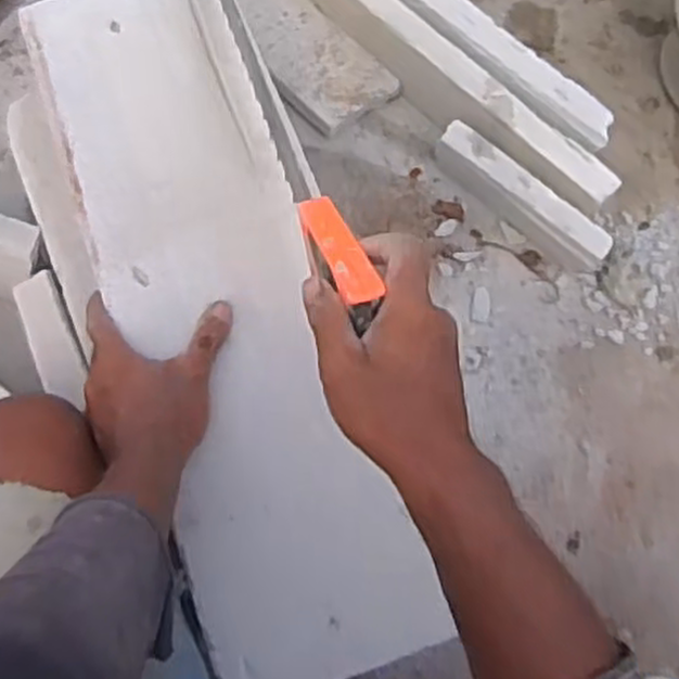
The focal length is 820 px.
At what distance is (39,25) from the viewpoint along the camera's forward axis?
2.219 feet

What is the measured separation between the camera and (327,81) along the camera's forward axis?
0.860m

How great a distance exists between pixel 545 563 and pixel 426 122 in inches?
22.19

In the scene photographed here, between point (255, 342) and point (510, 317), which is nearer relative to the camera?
point (255, 342)

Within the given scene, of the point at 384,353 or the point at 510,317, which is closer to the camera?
the point at 384,353

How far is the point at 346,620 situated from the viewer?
0.627 metres

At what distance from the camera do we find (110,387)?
0.606 meters

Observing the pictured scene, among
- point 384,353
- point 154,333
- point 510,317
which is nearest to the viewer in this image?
point 384,353

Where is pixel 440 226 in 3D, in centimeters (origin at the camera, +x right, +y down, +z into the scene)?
(10.1, -12.4, 88.8)

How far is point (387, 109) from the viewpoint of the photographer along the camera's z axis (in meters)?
0.904

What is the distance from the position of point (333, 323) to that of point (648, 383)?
1.643ft

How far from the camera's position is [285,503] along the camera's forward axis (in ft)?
2.092

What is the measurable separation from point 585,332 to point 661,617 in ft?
0.827

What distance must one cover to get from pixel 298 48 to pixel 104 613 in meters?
0.636

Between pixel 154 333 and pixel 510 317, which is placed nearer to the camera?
pixel 154 333

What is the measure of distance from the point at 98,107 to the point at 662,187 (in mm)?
614

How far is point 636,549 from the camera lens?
85.8 centimetres

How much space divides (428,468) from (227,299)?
253mm

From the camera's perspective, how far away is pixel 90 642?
405 mm

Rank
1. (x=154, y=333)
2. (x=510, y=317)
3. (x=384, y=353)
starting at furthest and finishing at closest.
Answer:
(x=510, y=317)
(x=154, y=333)
(x=384, y=353)

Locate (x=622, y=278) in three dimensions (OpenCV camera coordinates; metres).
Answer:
(0.275, -0.071, 0.891)

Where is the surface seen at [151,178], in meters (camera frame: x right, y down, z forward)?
(-0.160, -0.136, 0.668)

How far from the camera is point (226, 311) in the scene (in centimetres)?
63.7
